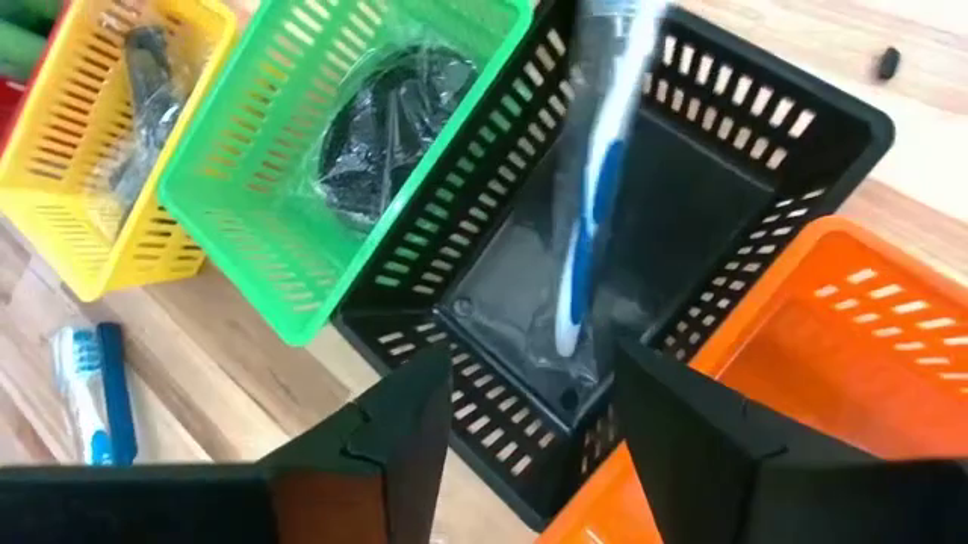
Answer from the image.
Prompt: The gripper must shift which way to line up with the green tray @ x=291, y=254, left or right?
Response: Left.

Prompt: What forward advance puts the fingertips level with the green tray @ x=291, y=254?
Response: 4.9 inches.

